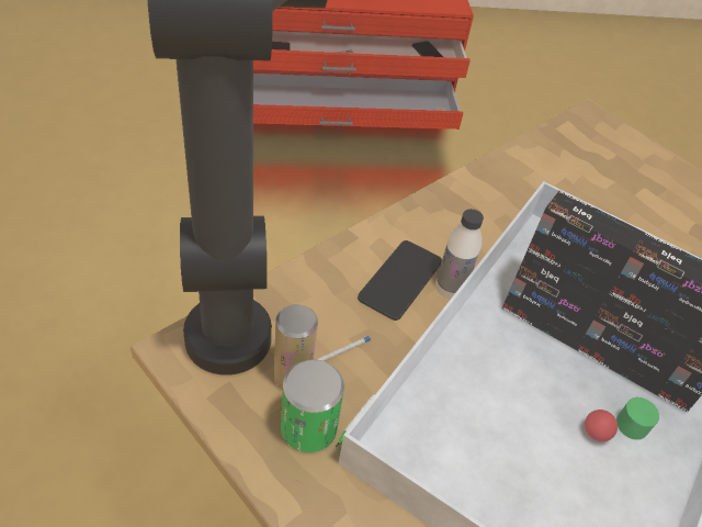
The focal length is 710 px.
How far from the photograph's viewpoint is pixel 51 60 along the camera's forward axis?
2.590 meters

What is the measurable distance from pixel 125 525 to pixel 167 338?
0.715m

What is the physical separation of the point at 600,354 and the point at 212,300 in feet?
1.853

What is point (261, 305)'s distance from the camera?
1.021 meters

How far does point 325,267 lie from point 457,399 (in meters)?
0.299

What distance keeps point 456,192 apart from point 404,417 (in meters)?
0.480

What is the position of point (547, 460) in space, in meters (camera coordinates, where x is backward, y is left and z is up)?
(-0.932, -0.261, -0.261)

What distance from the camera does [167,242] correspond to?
2.062 m

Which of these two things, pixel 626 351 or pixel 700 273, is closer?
pixel 700 273

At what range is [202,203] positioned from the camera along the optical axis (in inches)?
30.22

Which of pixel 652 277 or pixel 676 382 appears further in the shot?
pixel 676 382

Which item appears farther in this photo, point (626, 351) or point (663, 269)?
point (626, 351)

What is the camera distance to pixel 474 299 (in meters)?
1.107

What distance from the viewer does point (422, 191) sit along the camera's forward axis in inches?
49.91

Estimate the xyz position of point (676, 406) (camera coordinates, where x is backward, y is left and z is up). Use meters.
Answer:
(-1.009, -0.468, -0.206)

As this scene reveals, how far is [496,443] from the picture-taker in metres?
0.942

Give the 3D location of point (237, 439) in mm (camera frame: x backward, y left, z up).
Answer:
(-913, 146, -226)

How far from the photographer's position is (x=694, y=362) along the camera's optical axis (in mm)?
949

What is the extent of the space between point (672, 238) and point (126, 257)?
1425 millimetres

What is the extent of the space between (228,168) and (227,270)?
154mm

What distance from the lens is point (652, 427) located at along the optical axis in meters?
0.944
